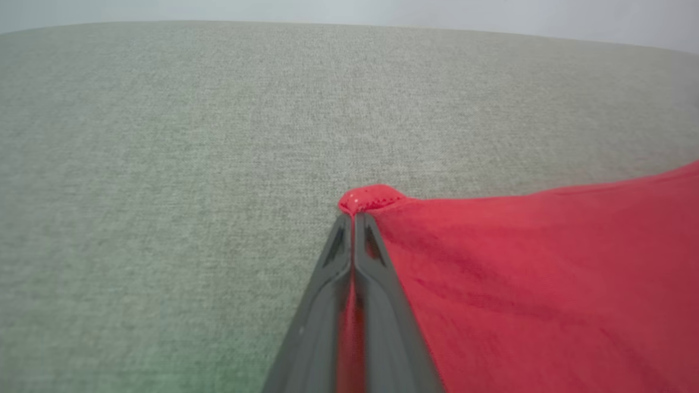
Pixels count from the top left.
distance from camera to pixel 472,287: 3.7 inches
pixel 588,6 distance from the jersey at 563,274: 19.3 inches
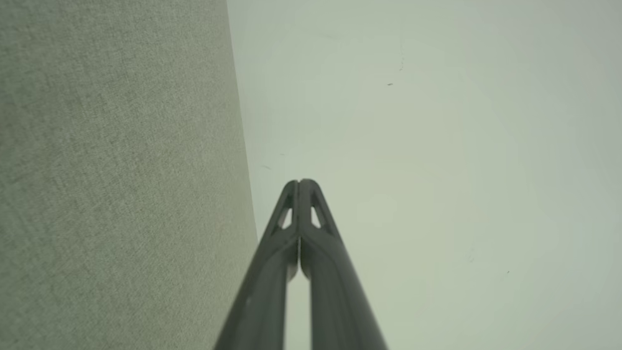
distance from camera to pixel 546,78: 19.1 inches
pixel 283,63 distance from pixel 269,106: 3.2 inches
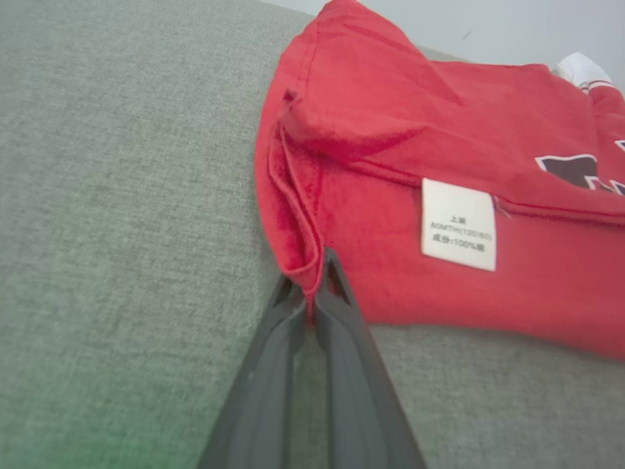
distance from camera to pixel 607,164: 7.1 inches
pixel 238,300 distance from pixel 66,425: 2.0 inches
